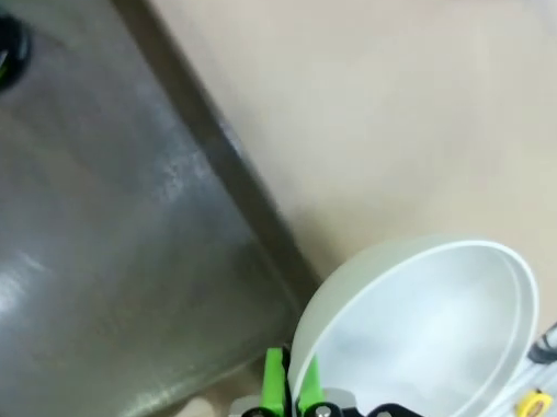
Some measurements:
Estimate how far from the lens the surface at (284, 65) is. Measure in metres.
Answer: ~0.210 metres.
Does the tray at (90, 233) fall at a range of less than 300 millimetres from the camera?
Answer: Yes.
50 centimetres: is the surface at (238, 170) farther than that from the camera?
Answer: No.
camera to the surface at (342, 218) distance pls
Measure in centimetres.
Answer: ~23.3 centimetres.
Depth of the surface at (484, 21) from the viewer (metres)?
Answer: ~0.221 metres.
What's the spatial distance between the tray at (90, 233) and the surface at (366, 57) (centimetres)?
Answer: ~18.8 centimetres.
